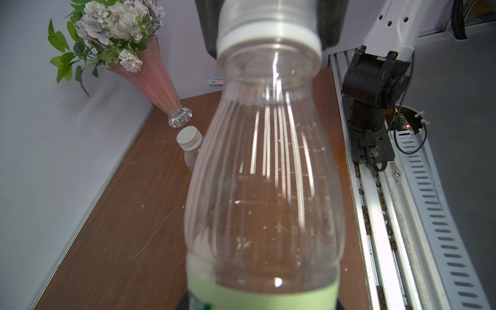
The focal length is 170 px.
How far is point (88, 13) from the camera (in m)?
0.329
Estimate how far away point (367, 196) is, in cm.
32.4
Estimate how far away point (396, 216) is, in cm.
29.5
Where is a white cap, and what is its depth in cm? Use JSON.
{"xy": [188, 138], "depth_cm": 29.0}
